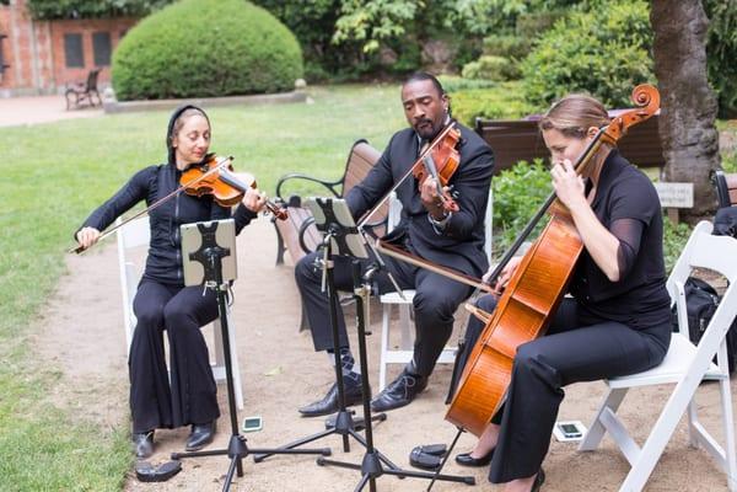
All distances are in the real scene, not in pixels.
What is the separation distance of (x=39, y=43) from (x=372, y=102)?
12929 millimetres

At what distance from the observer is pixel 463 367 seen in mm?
3973

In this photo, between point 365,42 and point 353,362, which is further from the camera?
point 365,42

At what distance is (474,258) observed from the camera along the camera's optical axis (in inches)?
179

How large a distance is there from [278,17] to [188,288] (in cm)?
2148

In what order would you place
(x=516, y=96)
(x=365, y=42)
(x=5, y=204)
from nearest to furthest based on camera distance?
1. (x=5, y=204)
2. (x=516, y=96)
3. (x=365, y=42)

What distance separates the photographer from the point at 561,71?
35.6 ft

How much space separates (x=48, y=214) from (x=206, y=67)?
10651mm

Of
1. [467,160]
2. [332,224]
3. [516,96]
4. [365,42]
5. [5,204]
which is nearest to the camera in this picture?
[332,224]

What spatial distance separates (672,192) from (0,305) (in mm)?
4467

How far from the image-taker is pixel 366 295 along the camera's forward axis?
3.52 meters

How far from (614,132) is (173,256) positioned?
223 cm

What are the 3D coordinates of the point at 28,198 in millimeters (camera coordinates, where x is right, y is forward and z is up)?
(-3512, 9969, 489)

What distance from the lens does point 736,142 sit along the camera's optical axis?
32.4 feet

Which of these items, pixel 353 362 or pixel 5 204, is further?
pixel 5 204

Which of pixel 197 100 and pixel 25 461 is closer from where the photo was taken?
pixel 25 461

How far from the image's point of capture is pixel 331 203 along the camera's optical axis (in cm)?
349

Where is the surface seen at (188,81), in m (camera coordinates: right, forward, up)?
(-3.59, 19.25, 3.27)

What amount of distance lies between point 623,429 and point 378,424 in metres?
1.14

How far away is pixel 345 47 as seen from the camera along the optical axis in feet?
82.8

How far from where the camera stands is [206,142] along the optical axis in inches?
176

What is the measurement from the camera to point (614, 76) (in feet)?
35.2

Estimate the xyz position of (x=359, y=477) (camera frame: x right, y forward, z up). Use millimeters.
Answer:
(-37, 3836, -921)
